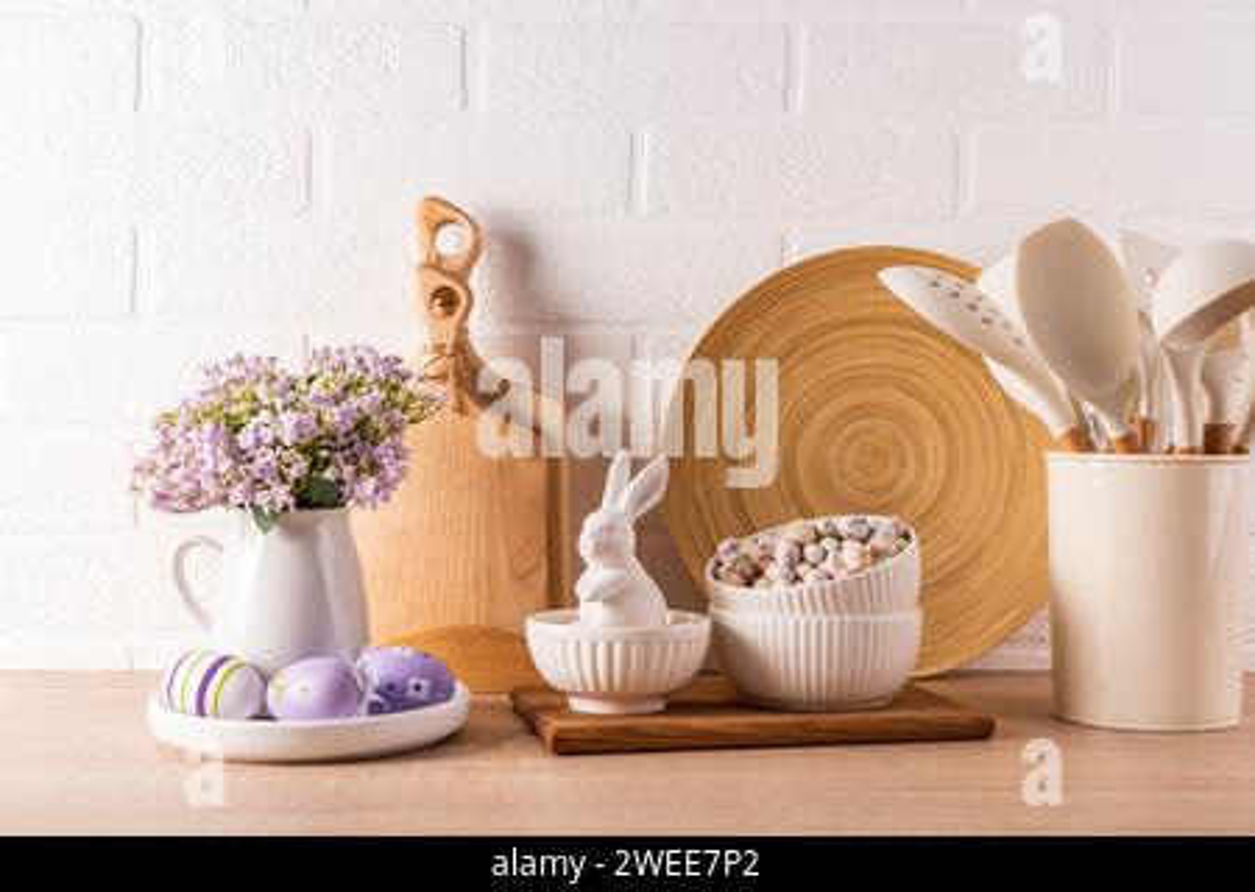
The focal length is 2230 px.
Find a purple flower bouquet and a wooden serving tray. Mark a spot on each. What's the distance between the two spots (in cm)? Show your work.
Purple flower bouquet: pixel (288, 436), depth: about 148.6 cm
Wooden serving tray: pixel (746, 726), depth: about 149.6 cm
Gap in the image plane: about 36.1 cm
Depth gap = 149.6 - 148.6 = 1.0 cm
Straight-line distance = sqrt(gap in the image plane^2 + depth gap^2) = sqrt(36.1^2 + 1.0^2) = 36.1 cm
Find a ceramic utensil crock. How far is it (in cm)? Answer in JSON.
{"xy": [1147, 589], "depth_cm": 153.7}
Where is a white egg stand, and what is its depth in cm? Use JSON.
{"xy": [308, 734], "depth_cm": 142.5}
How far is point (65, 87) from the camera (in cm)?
178.3
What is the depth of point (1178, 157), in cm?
180.5
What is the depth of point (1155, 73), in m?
1.803
